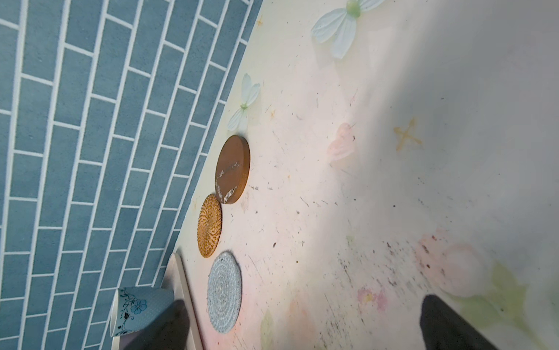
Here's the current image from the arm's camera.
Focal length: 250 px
**Question:** distance from camera to point (188, 346), in inches?
**Answer:** About 18.8 in

**Question:** Estimate the depth separation of point (295, 199) relative to point (385, 175). In inches, please.
**Answer:** About 3.6 in

**Question:** Next: point (423, 152) or point (168, 329), which is closer to the camera?
**Answer:** Point (168, 329)

**Question:** Taking depth into account, what's the distance between point (295, 199) and point (170, 98), in inches?
**Answer:** About 14.3 in

**Question:** Give an estimate of the distance between point (188, 346) and point (423, 152). In inches, please.
**Answer:** About 20.1 in

**Question:** How far does the camera sit from point (170, 98), in inches?
**Answer:** About 20.2 in

